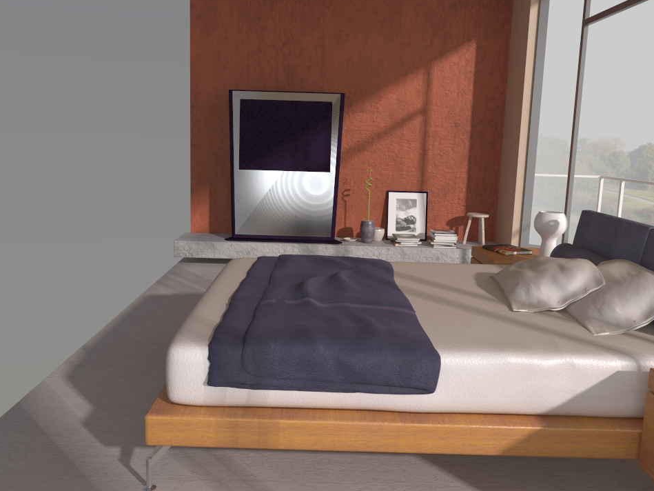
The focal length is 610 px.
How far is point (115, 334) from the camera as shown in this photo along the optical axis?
13.7 ft

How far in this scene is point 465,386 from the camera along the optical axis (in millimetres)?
2382

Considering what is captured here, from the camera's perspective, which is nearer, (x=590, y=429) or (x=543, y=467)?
(x=590, y=429)

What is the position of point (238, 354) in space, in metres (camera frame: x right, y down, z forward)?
(-0.34, 0.42, 2.34)

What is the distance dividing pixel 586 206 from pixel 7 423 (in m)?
22.3

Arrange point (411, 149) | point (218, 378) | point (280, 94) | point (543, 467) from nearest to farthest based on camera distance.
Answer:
1. point (218, 378)
2. point (543, 467)
3. point (280, 94)
4. point (411, 149)

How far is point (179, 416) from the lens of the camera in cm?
233

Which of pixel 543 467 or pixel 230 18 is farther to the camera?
pixel 230 18

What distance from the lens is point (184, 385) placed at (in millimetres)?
2367

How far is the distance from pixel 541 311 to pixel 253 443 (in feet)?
5.04

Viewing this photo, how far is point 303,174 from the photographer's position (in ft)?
21.1

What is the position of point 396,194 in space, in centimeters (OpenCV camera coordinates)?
(79, -58, 692)

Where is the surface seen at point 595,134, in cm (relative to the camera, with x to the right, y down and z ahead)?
(947, -391, 2172)

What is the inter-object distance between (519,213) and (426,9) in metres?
2.41

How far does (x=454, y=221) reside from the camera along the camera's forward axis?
700 centimetres

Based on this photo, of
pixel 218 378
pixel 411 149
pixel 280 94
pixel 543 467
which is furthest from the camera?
pixel 411 149

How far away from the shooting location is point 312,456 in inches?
105

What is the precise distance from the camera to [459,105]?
267 inches

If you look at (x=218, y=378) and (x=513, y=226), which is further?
(x=513, y=226)

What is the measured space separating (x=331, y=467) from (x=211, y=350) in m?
0.74

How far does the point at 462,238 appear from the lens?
703 cm

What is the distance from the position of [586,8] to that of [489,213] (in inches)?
98.0

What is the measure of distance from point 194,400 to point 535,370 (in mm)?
1323
